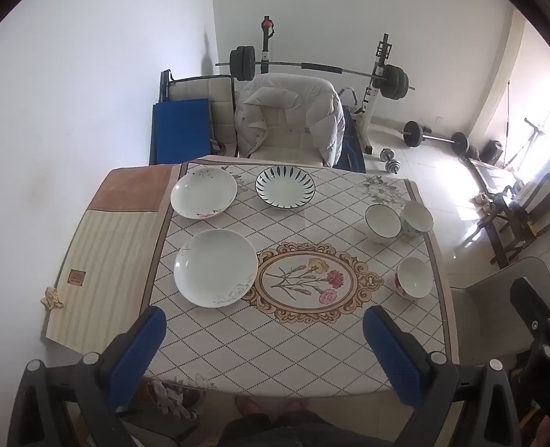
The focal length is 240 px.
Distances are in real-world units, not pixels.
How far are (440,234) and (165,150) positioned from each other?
1939 millimetres

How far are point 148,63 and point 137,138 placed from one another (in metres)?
0.407

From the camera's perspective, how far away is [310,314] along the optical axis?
20.22 inches

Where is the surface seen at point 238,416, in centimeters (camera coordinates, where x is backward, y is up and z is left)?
(-86.3, -92.0, 16.3)

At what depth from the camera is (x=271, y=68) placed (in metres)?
1.842

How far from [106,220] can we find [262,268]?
1.766 feet

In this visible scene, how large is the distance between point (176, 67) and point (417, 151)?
231.4 cm

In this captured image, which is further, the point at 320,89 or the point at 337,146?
the point at 337,146

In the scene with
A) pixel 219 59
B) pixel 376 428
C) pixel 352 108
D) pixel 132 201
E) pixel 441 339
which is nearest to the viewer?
pixel 441 339

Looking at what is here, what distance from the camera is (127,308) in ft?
1.612

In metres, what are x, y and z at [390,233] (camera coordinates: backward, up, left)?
(-0.604, -0.024, -0.319)

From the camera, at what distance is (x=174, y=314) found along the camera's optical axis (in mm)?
496

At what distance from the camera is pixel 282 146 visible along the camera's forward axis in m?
1.294

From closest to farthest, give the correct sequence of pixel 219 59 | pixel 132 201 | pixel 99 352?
1. pixel 99 352
2. pixel 132 201
3. pixel 219 59

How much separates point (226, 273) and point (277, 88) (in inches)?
36.69

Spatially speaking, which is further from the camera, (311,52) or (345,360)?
(311,52)

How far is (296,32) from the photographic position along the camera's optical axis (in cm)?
159.6

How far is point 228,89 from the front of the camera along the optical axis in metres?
1.097

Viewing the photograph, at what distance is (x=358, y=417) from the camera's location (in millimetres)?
853

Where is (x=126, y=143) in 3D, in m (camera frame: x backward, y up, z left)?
(-0.858, 0.360, 0.643)

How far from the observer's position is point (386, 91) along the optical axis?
5.459 feet

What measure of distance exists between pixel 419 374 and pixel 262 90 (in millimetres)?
1219

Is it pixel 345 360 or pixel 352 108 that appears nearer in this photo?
pixel 345 360
